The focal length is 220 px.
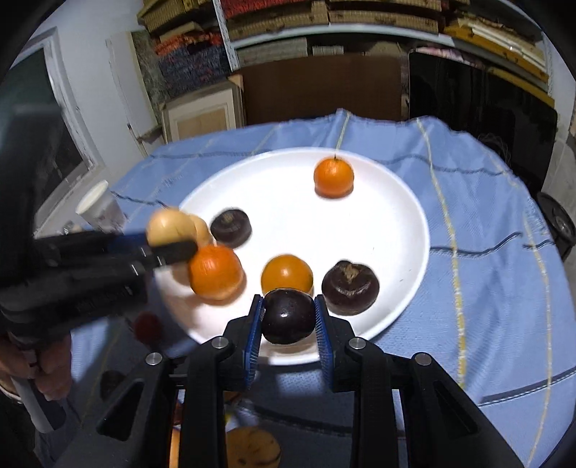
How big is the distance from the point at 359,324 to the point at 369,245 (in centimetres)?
8.5

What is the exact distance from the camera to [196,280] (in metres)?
0.159

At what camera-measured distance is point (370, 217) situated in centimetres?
21.5

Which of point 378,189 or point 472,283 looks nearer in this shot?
point 472,283

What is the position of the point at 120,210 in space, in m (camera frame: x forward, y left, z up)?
(0.286, 0.280, 0.059)

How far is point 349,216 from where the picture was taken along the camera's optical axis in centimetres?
22.2

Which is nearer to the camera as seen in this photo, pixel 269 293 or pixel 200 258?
pixel 269 293

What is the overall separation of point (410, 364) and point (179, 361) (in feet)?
0.277

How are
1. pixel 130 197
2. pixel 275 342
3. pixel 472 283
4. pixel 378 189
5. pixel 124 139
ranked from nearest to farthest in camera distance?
pixel 275 342 → pixel 472 283 → pixel 378 189 → pixel 130 197 → pixel 124 139

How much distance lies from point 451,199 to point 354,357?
25.6 centimetres

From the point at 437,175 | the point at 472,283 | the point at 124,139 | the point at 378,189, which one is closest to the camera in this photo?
the point at 472,283

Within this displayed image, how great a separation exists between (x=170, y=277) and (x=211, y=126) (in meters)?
1.242

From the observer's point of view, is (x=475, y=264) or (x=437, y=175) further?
(x=437, y=175)

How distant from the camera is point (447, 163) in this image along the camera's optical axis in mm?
269

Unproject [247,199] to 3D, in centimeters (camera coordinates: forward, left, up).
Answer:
(26.5, 5.2, 5.6)

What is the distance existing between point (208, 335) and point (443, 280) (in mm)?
195

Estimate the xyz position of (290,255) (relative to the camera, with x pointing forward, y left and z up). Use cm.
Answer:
(15.6, -0.1, -0.7)

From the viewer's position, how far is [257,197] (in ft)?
0.869

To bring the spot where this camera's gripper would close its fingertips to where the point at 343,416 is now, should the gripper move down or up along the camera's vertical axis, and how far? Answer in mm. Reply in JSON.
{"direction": "down", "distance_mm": 78}

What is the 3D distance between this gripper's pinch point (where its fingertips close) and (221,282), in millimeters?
58

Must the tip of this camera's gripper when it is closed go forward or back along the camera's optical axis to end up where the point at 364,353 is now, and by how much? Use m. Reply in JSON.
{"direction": "back", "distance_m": 0.062}

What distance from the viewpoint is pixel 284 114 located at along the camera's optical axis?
103.8 cm

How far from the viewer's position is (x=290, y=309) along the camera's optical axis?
0.108 m

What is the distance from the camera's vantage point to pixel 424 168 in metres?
0.259

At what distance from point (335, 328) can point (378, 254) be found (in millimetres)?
118

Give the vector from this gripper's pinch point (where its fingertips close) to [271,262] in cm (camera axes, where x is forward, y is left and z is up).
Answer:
(2.7, 1.3, 2.5)

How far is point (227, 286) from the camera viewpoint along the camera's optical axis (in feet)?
0.523
